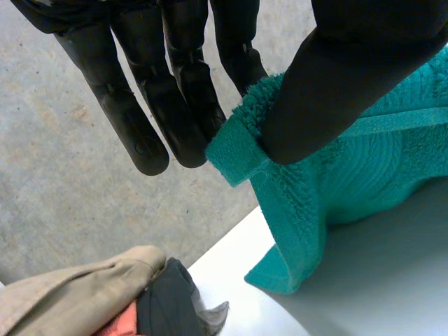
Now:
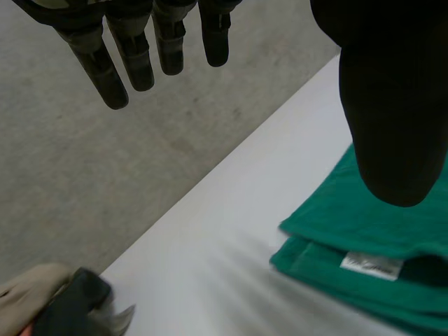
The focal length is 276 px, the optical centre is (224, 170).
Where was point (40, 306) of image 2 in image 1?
[142, 284]
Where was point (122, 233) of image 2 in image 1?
[202, 234]
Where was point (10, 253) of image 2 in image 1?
[102, 245]
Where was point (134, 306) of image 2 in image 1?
[227, 302]
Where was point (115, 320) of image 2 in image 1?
[210, 315]
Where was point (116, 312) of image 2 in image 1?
[207, 308]
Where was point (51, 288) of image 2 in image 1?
[151, 268]
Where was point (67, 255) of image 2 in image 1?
hidden
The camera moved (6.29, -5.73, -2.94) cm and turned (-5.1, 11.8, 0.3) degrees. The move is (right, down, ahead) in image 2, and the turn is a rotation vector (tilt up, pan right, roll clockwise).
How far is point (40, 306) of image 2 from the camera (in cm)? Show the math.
In image 1: (142, 284)
Lens distortion: small
Corrected for the turn = (142, 284) rotated by (5.1, -11.8, -0.3) degrees = (80, 265)
Parallax in y = 265 − 306 = -41 px
Pixels from centre = 265 − 170 = 95 px
Depth = (focal length × move down − pixels from centre × move ahead) / parallax = (276 × (-5.73) − 95 × (-2.94)) / (-41) = (-1581.48 − (-279.3)) / (-41) = -1302.18 / (-41) = 31.8 cm
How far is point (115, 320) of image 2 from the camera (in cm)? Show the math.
In image 1: (210, 315)
Lens distortion: small
Corrected for the turn = (210, 315) rotated by (5.1, -11.8, -0.3) degrees = (154, 289)
Parallax in x = 154 − 115 = 39 px
Pixels from centre = 154 − 224 = -70 px
Depth = (focal length × move right − pixels from centre × move ahead) / parallax = (276 × 6.29 − (-70) × (-2.94)) / 39 = (1736.04 − 205.8) / 39 = 1530.24 / 39 = 39.2 cm
